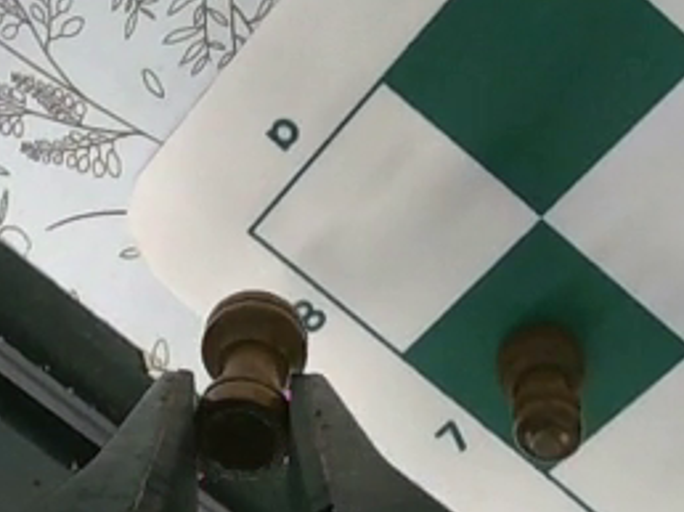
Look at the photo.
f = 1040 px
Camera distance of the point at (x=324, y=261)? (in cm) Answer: 19.1
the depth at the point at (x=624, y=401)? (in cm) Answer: 19.5
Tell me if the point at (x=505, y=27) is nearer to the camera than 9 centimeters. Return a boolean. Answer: false
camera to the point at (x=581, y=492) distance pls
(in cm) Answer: 20.3
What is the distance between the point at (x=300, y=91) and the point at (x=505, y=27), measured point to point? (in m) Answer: 0.036
